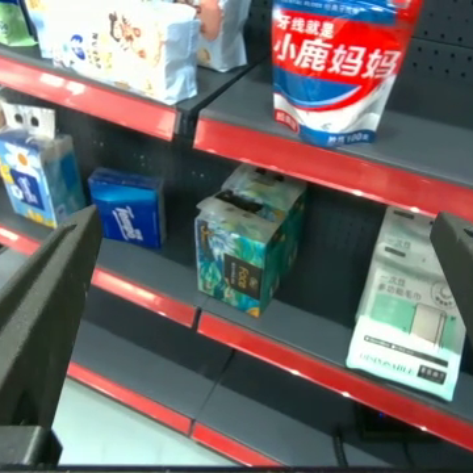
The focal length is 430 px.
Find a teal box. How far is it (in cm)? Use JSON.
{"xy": [37, 163], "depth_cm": 80.5}
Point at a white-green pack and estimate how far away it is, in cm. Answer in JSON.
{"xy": [409, 339], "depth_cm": 71.3}
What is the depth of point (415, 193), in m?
0.472
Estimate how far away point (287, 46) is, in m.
0.464
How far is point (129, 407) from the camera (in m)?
1.088
